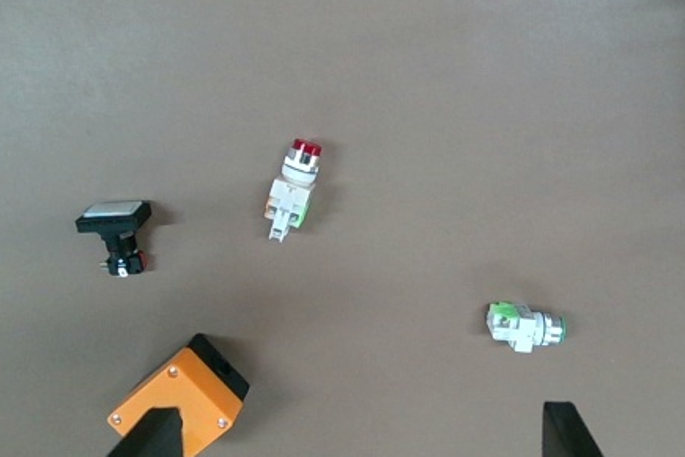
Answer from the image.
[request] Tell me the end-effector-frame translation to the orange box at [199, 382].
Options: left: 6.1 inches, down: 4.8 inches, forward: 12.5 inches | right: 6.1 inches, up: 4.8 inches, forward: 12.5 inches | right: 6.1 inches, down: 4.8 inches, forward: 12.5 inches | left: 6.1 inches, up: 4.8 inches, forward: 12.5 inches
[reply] left: 6.1 inches, down: 4.8 inches, forward: 12.5 inches
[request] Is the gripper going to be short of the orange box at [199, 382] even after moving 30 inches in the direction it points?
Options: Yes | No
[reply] No
